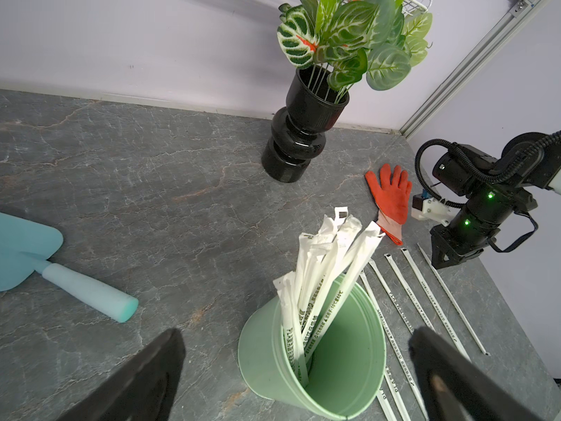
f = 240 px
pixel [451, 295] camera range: 489 millimeters
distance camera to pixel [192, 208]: 382 millimeters
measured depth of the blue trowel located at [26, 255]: 279 millimeters
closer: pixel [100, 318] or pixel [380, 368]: Pixel [380, 368]
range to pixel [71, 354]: 259 millimeters
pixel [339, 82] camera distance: 260 millimeters
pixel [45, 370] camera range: 247 millimeters
